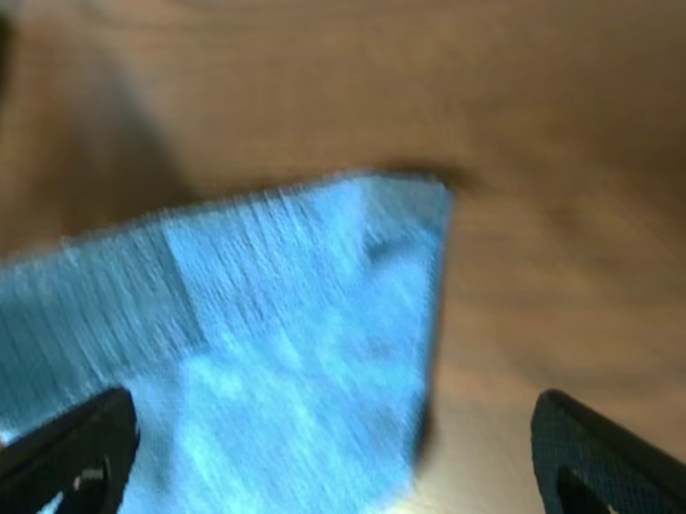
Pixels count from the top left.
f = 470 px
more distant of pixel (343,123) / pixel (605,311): Pixel (343,123).
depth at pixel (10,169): 358 millimeters.
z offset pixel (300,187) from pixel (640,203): 62 millimeters.
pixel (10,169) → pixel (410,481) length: 373 millimeters.
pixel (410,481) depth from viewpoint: 209 millimeters.
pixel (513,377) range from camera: 198 millimeters.
